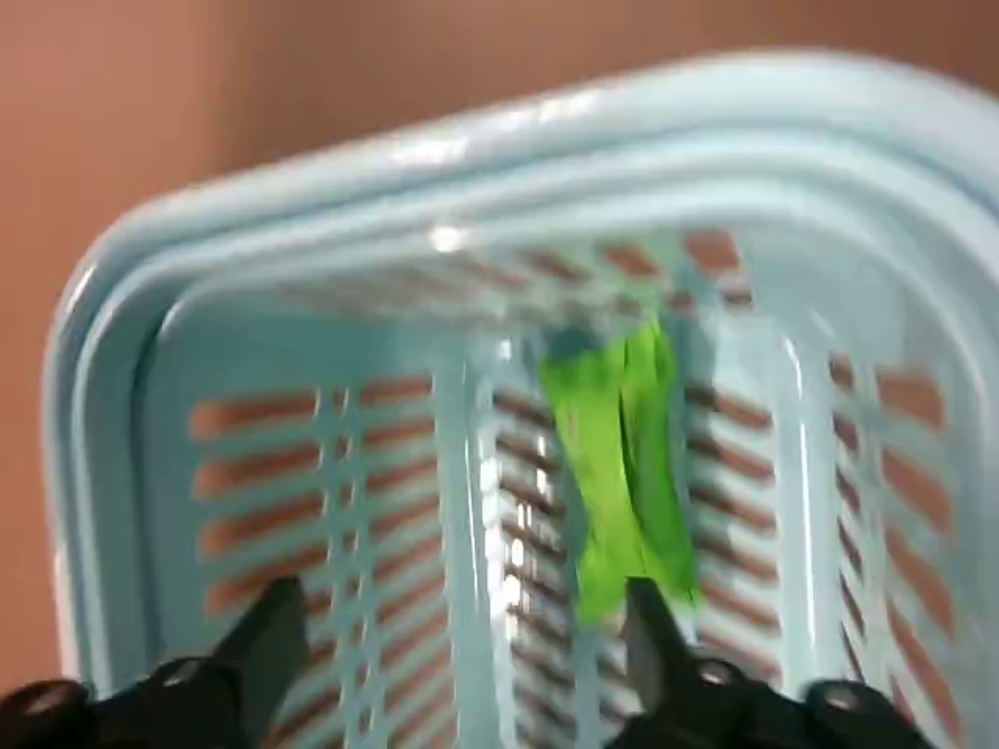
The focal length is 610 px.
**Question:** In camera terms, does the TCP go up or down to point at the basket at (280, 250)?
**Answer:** Head up to aim at the basket at (280, 250).

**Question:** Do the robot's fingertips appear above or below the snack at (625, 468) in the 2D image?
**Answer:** In the 2D image, the robot's fingertips are below the snack at (625, 468).

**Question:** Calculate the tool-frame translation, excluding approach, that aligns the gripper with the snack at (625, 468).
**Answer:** Move 56 mm right and 10 mm up to align with the snack at (625, 468).

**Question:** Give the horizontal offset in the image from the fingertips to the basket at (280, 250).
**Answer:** 42 mm left to line up with the basket at (280, 250).

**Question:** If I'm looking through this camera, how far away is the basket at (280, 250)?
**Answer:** Approximately 137 mm.

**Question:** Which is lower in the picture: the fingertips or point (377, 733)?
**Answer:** Point (377, 733) is lower in the picture.

